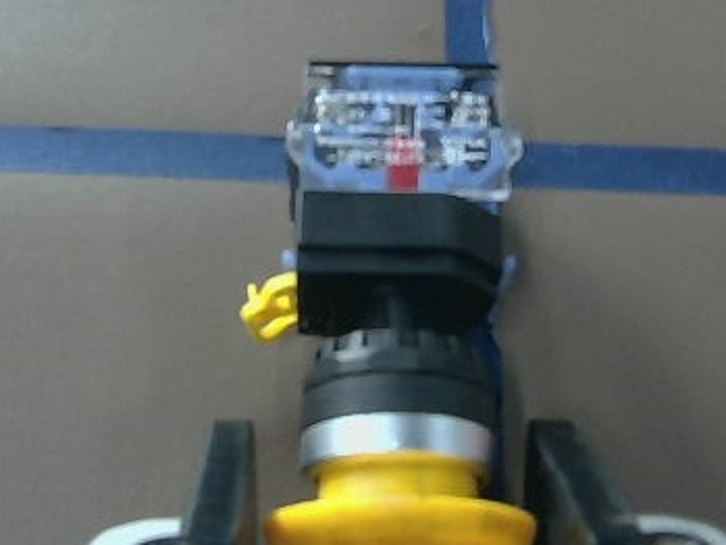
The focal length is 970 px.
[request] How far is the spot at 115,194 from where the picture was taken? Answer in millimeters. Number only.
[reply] 179
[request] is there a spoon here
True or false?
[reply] False
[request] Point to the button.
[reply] 400,271
